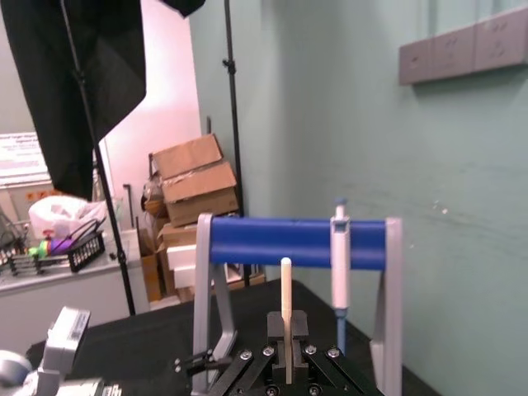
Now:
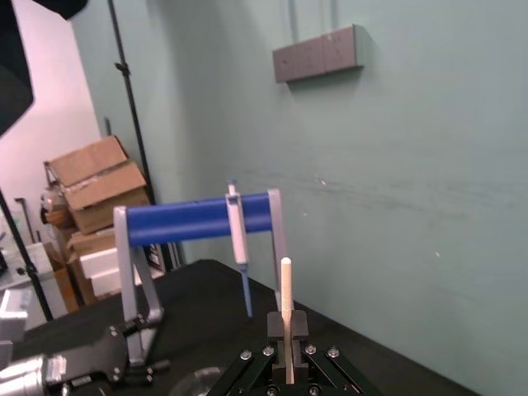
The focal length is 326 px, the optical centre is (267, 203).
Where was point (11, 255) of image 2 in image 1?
[109, 238]
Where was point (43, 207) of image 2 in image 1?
[143, 195]
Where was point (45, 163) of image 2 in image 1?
[150, 155]
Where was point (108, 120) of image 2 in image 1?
[210, 119]
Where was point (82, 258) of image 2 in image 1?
[168, 249]
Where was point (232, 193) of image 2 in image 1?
[339, 216]
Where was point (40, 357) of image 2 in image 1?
[97, 382]
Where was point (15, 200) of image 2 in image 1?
[123, 185]
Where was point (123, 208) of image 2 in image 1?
[208, 216]
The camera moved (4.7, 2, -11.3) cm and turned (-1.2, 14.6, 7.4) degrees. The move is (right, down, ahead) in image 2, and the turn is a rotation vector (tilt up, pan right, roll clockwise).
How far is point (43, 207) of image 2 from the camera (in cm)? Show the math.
Match in image 1: (143, 195)
Lens distortion: small
With the camera's turn undone = (143, 195) rotated by (1.2, -14.6, -7.4) degrees = (35, 211)
Shift in x = 35 - 43 = -8 px, too small to triangulate
Estimated depth ≈ 212.9 cm
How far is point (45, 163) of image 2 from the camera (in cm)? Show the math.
Match in image 1: (150, 155)
Lens distortion: small
With the camera's turn undone = (150, 155) rotated by (1.2, -14.6, -7.4) degrees = (37, 164)
Shift in x = 37 - 45 = -8 px, too small to triangulate
Estimated depth ≈ 167.2 cm
